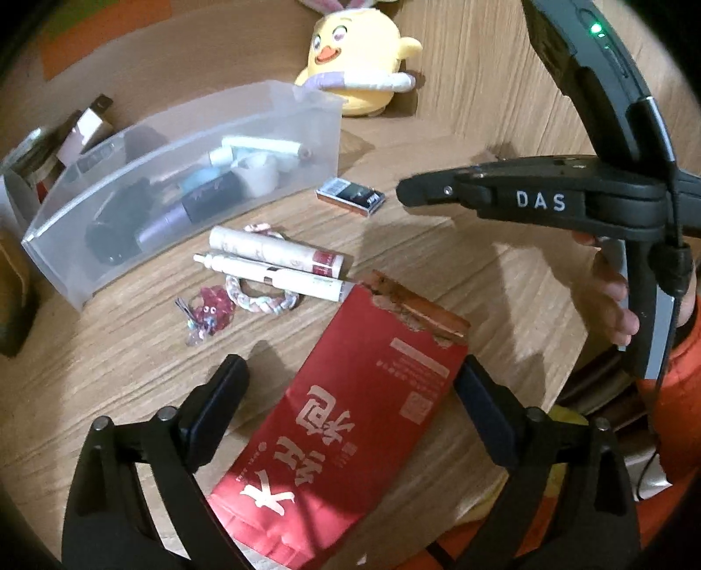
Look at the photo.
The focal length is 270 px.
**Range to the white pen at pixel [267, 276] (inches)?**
approximately 5.4 in

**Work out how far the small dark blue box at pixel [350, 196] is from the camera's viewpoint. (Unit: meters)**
approximately 0.198 m

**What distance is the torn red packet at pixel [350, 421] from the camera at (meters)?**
approximately 0.088 m

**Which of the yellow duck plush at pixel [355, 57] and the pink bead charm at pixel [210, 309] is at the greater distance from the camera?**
the yellow duck plush

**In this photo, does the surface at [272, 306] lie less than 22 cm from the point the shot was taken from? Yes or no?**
yes

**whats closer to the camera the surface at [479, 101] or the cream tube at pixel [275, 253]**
the cream tube at pixel [275, 253]

